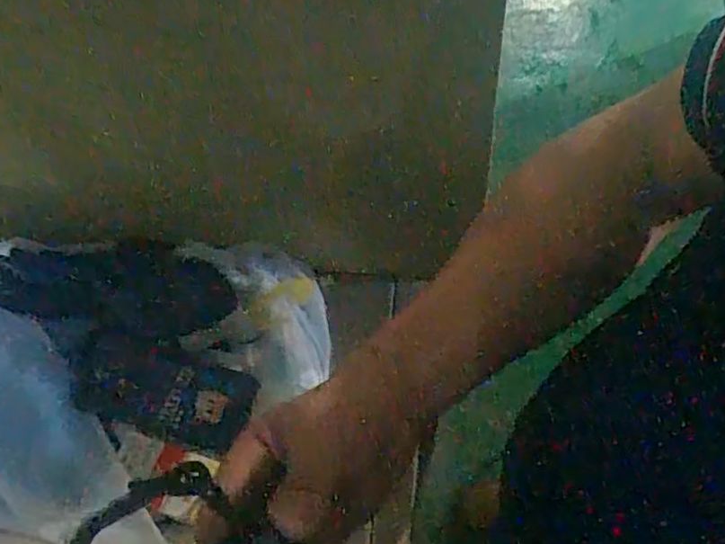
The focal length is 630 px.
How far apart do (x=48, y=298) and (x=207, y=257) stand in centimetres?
15.5

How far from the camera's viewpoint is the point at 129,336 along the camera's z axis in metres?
0.619

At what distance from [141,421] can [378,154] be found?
337mm

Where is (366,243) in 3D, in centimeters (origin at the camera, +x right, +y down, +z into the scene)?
(0.2, -3.1, 68.6)

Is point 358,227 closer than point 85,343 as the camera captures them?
No

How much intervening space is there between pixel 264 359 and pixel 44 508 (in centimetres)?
22.6

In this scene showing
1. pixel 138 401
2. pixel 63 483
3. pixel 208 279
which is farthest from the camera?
pixel 208 279

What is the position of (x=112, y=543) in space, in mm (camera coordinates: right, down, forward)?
(-213, 230, 533)

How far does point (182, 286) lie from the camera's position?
65.1 centimetres

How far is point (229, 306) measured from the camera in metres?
0.646

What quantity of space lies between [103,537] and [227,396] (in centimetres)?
15.8

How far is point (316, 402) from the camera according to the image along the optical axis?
1.977 ft

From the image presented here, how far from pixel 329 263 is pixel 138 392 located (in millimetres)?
236

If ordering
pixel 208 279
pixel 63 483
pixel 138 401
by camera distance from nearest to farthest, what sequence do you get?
1. pixel 63 483
2. pixel 138 401
3. pixel 208 279

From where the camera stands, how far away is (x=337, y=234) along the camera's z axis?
2.189 feet

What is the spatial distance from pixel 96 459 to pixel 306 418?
0.188 metres

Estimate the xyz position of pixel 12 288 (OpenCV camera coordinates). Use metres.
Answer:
(-0.338, 0.016, 0.609)

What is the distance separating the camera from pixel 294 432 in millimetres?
590

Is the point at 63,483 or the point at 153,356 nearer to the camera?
the point at 63,483

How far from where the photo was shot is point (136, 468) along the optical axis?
0.565m

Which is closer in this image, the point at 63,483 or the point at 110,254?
the point at 63,483

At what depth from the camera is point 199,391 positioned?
0.614 metres

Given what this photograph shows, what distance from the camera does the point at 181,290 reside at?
64.9 cm
